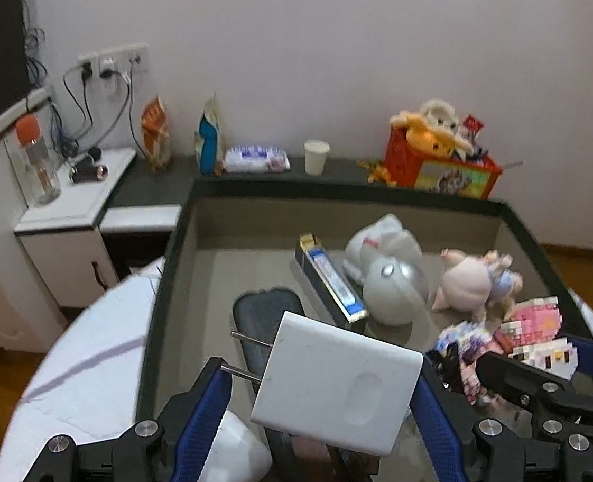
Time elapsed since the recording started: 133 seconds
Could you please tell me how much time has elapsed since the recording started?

133 seconds

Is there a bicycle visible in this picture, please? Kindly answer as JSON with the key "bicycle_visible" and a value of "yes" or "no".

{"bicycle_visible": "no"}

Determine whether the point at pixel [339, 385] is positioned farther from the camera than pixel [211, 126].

No

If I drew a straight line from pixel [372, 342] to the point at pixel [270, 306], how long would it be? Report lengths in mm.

115 mm

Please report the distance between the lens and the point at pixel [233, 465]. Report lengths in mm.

123 mm

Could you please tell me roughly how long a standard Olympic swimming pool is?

50 metres

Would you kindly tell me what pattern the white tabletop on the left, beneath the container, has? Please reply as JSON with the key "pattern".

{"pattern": "grey marble-like veins"}

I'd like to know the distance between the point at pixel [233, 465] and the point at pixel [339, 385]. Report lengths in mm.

79 mm

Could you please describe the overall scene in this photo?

A robot gripper with black and blue fingers holds a white block-like object over a dark-rimmed, open container with toys and other items inside. Behind it, a dark surface along a plain wall holds snack-like packets, a paper cup and a red basket of soft toys. On the left there are a white cabinet, a clear bottle with an orange top, and cables plugged into wall sockets.

